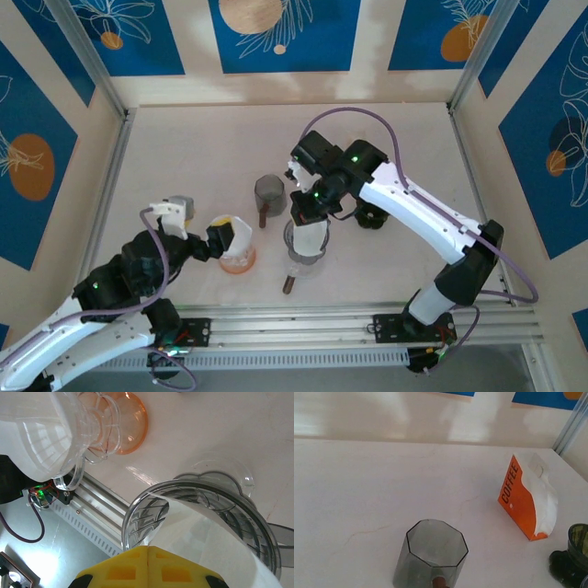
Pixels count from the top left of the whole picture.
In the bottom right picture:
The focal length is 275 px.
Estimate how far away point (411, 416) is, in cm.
67.3
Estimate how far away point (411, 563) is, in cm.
33.9
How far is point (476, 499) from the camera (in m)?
0.61
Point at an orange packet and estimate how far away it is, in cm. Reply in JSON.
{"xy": [522, 501], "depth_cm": 54.9}
